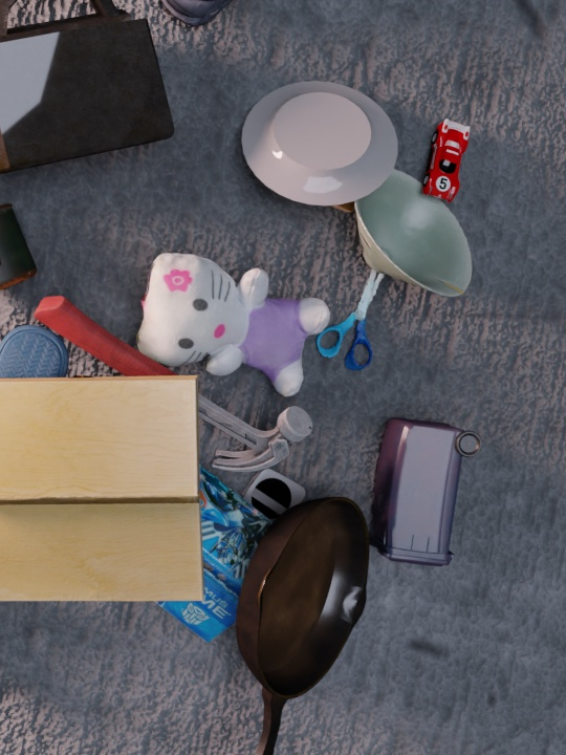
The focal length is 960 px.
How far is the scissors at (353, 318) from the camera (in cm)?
113.3
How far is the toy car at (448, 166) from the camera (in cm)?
111.8
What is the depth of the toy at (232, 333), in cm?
106.9
